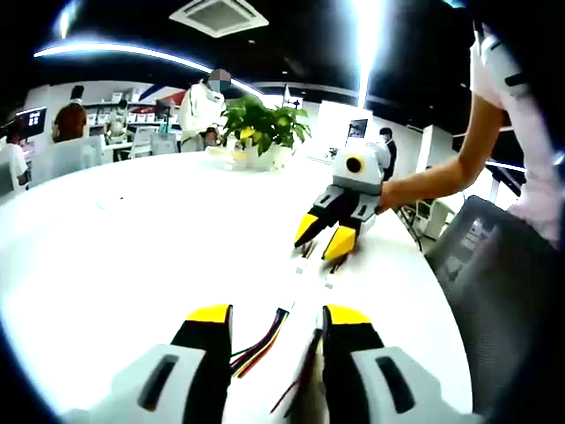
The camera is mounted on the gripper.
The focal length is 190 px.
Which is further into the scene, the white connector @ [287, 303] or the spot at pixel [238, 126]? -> the spot at pixel [238, 126]
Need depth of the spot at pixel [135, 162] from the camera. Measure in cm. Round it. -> 64 centimeters
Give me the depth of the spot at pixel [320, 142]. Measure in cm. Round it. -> 493 centimeters
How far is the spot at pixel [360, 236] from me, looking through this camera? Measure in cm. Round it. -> 33 centimeters
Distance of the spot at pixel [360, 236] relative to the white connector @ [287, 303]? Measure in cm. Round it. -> 23 centimeters
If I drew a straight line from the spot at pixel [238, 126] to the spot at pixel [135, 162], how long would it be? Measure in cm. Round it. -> 53 centimeters
